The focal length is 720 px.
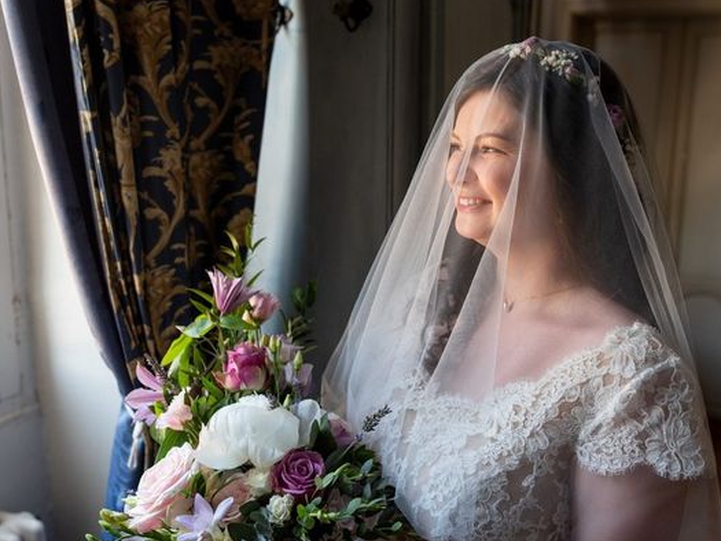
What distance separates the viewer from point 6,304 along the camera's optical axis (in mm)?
1443

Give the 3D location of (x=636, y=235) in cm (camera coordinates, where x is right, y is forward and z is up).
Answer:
(41, 108, 5)

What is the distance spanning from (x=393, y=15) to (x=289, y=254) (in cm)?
62

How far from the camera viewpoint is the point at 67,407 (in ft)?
4.97

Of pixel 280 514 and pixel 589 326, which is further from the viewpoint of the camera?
pixel 589 326

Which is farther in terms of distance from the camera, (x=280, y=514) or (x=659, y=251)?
(x=659, y=251)

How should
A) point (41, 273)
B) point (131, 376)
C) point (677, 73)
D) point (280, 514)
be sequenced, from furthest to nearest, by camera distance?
1. point (677, 73)
2. point (41, 273)
3. point (131, 376)
4. point (280, 514)

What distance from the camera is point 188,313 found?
1335mm

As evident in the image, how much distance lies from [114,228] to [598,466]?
2.67 feet

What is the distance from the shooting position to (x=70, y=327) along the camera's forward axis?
1477 mm

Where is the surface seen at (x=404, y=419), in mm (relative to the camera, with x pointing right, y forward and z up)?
(67, 1096, -226)

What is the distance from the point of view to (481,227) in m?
1.09

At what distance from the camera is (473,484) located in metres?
0.99

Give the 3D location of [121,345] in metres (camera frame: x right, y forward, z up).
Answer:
(-0.41, 1.23, -0.13)

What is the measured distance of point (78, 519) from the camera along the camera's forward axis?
1.57 metres

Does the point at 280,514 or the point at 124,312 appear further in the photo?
the point at 124,312

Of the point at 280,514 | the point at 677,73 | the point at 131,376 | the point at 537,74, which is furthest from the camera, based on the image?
the point at 677,73

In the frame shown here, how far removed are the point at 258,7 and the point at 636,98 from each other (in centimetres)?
294

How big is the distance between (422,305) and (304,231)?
0.56 meters

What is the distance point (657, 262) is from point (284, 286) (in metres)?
0.87

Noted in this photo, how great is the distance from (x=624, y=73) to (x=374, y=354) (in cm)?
312

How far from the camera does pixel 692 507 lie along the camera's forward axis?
3.31 feet

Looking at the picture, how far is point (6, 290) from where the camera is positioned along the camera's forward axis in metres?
1.44
